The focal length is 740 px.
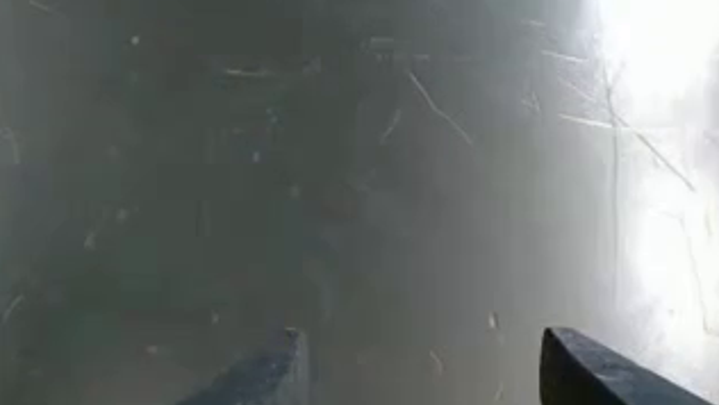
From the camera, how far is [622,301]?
35.5 cm

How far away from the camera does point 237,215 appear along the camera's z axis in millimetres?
281

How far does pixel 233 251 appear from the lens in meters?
0.278

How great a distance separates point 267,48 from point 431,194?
9.1 centimetres

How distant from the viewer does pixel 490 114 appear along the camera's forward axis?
0.336 m

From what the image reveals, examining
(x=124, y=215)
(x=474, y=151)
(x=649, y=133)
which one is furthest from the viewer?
(x=649, y=133)

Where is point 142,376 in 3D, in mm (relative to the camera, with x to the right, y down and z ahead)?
(-77, 62, 259)

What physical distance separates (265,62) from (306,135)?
0.032 metres

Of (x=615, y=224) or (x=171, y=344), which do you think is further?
(x=615, y=224)

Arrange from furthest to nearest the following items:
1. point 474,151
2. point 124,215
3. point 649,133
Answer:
point 649,133, point 474,151, point 124,215

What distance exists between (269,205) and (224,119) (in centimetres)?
3.7

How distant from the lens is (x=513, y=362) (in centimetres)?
32.4

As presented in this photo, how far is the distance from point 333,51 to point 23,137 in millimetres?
123

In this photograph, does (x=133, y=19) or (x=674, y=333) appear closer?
(x=133, y=19)

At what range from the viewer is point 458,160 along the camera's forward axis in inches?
12.83

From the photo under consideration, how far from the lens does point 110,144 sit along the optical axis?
26.5 cm

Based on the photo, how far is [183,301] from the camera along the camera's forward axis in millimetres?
268

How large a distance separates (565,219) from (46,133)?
0.226 m

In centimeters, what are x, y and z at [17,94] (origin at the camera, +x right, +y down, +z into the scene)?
(-11.6, -3.6, 25.4)

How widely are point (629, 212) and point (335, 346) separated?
0.555ft

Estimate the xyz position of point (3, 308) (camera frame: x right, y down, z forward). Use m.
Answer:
(-0.118, 0.035, 0.244)

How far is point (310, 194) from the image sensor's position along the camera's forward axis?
29.4 centimetres

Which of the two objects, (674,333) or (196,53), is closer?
(196,53)
